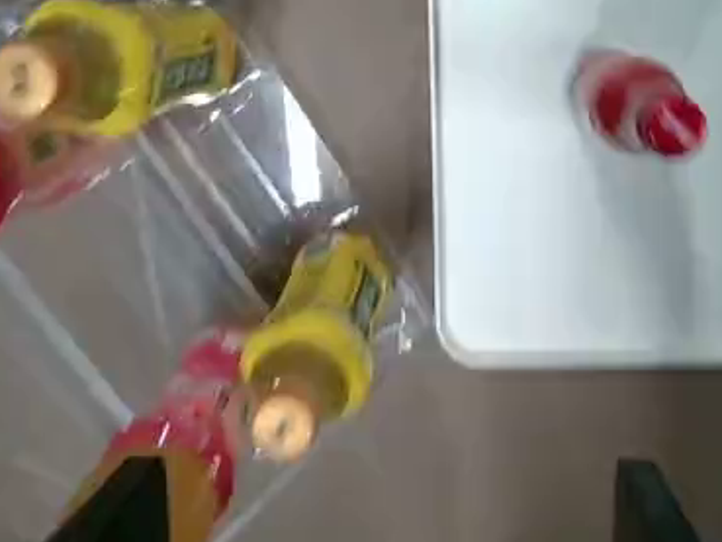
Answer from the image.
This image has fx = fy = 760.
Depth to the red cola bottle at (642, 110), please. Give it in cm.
35 centimetres
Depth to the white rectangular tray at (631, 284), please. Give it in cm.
54 centimetres
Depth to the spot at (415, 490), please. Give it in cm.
63 centimetres
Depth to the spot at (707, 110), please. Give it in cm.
50 centimetres
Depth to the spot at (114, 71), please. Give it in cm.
35 centimetres
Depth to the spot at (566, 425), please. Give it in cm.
59 centimetres
